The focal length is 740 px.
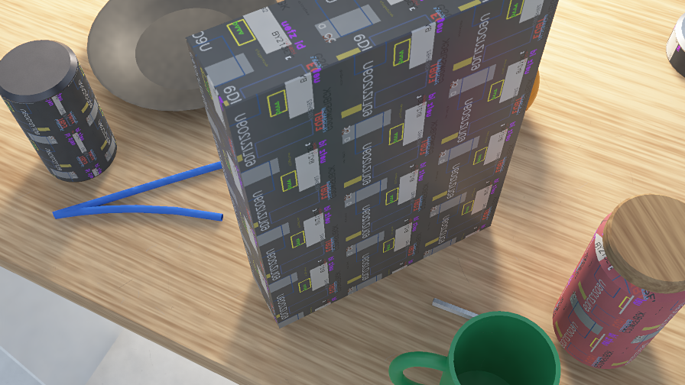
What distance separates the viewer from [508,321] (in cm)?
48.3

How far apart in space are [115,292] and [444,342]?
0.274m

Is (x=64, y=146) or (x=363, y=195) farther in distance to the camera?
(x=64, y=146)

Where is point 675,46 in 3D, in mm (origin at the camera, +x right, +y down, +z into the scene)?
(321, -141, 715)

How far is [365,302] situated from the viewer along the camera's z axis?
1.989 ft

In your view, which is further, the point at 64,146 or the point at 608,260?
the point at 64,146

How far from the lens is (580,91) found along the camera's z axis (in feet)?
2.359

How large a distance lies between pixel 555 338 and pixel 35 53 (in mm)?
474

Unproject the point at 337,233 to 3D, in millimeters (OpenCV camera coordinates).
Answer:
(-3, 28, 514)

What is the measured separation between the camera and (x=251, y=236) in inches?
19.52

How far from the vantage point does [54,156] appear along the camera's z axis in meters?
0.635

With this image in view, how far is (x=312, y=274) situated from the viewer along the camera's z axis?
54.6cm

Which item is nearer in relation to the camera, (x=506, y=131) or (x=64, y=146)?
(x=506, y=131)

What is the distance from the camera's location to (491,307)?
1.975 feet

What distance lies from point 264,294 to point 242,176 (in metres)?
0.208

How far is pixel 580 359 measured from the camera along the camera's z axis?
567 mm

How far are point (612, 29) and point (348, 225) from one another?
1.363 feet
